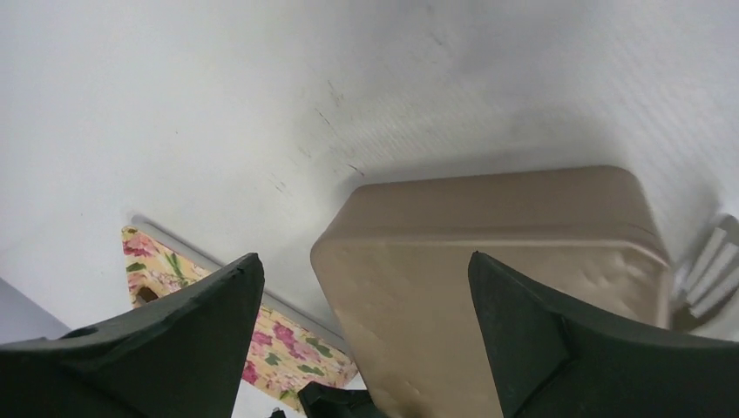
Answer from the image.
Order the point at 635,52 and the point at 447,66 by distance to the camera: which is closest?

The point at 635,52.

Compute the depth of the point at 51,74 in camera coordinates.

32 cm.

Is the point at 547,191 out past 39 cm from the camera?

No.

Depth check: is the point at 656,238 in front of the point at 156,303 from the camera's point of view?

No.

